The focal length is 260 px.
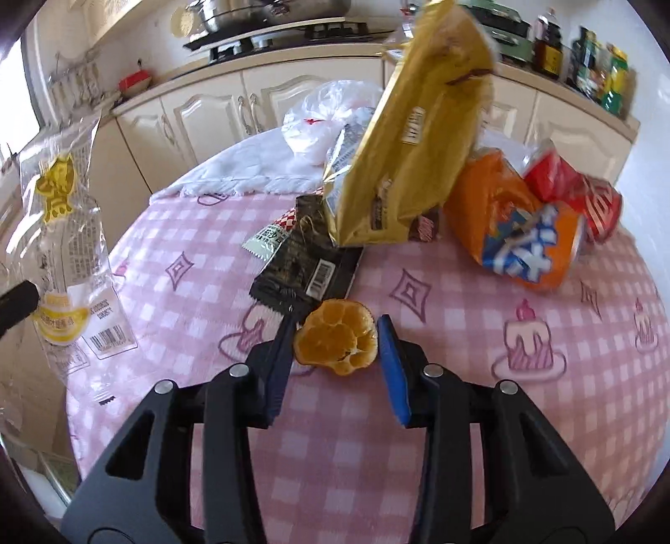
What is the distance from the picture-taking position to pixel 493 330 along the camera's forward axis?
0.392 ft

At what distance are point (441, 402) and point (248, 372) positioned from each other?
0.060 meters

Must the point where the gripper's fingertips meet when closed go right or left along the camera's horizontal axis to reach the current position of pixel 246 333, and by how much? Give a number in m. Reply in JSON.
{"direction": "left", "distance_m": 0.050}

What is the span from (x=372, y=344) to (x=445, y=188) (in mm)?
87

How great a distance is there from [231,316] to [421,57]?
0.162 metres

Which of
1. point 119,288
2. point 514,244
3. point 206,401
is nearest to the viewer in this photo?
point 206,401

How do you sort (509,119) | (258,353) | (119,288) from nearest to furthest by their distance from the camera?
(258,353) → (119,288) → (509,119)

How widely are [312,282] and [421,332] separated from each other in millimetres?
63

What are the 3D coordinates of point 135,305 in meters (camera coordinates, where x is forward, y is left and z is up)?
(0.146, 0.148, -0.034)

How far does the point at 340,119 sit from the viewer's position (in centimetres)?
21.2

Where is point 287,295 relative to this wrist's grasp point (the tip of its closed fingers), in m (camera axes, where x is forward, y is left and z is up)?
(0.008, 0.027, 0.017)

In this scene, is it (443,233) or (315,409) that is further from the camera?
(443,233)

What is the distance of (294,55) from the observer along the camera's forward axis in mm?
510

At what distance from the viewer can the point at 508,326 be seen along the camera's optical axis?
12.0 centimetres

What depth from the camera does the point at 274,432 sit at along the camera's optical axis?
9.8cm

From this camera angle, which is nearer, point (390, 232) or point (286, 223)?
point (390, 232)

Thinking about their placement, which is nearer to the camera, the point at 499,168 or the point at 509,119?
the point at 499,168

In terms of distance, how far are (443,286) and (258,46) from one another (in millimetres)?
874

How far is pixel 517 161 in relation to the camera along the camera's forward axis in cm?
22.0

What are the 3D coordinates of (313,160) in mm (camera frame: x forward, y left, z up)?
(219, 21, 88)

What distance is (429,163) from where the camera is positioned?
0.124 m

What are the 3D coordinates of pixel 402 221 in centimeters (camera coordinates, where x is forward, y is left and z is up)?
(13.2, -3.5, 2.0)

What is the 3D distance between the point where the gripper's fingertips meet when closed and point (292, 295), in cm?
3.1

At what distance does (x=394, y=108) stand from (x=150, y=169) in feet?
4.461

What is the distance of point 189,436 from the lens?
0.195ft

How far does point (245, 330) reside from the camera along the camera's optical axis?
0.436ft

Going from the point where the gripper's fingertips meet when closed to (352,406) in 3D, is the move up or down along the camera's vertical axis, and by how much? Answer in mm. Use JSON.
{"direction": "down", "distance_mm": 31}
